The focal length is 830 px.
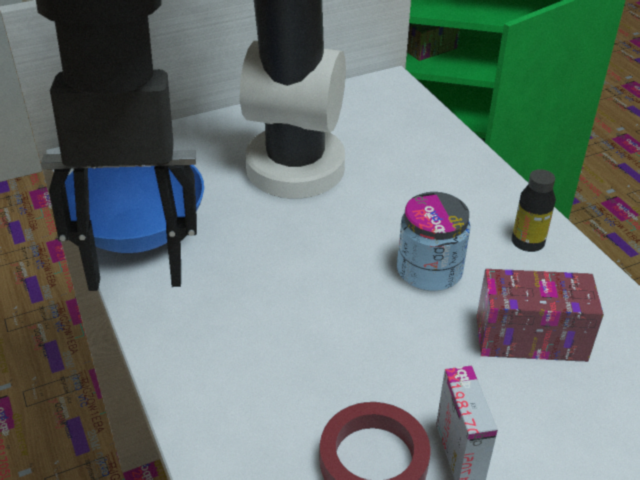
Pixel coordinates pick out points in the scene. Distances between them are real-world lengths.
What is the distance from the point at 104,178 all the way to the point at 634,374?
27.57 inches

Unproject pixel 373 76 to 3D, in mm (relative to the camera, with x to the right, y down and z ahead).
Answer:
(89, -272, 1388)

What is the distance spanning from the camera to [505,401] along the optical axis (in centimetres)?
88.1

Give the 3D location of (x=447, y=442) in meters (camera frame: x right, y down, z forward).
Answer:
(0.125, 0.199, 0.820)

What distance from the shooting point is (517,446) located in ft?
2.750

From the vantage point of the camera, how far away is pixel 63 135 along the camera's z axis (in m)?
0.593

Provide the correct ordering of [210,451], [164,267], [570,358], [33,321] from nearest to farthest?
1. [210,451]
2. [570,358]
3. [164,267]
4. [33,321]

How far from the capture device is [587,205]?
2461 mm

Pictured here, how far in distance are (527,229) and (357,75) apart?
0.485m

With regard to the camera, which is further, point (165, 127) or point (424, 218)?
point (424, 218)

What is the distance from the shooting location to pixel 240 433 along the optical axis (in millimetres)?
849

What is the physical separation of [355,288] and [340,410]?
7.99 inches

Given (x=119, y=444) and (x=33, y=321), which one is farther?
(x=33, y=321)

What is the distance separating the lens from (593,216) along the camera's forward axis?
2423 mm

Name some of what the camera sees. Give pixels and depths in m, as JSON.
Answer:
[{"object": "bottle", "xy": [534, 212], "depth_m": 1.018}, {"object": "box", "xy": [538, 315], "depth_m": 0.879}]

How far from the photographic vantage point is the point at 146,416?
868 millimetres

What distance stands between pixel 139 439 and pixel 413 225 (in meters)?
1.006

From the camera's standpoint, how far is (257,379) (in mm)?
902
